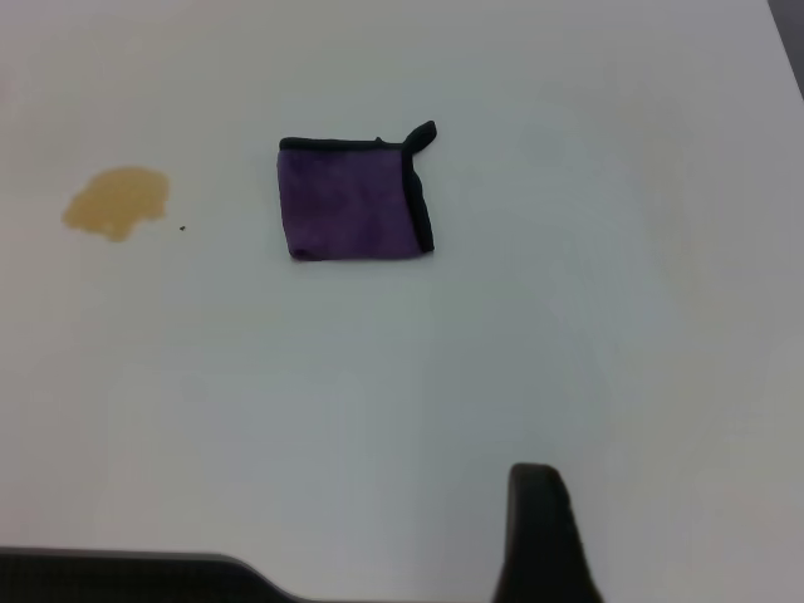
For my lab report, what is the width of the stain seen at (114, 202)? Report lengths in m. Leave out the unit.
0.079

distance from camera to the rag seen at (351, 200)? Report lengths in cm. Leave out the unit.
59.6

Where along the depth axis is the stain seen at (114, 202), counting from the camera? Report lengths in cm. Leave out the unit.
60.5

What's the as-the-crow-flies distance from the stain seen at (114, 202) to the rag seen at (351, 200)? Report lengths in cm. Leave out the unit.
18.6

